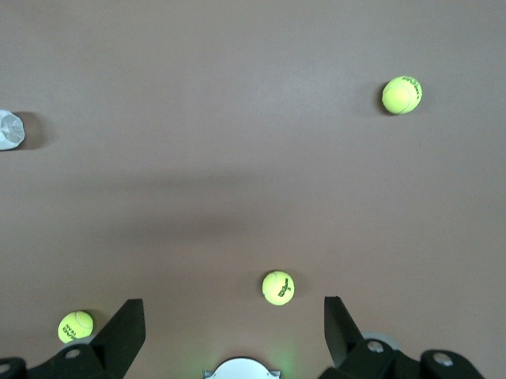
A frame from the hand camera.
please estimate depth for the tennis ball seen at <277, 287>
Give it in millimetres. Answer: Approximately 629 mm
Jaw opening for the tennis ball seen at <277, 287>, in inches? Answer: Approximately 2.8 in
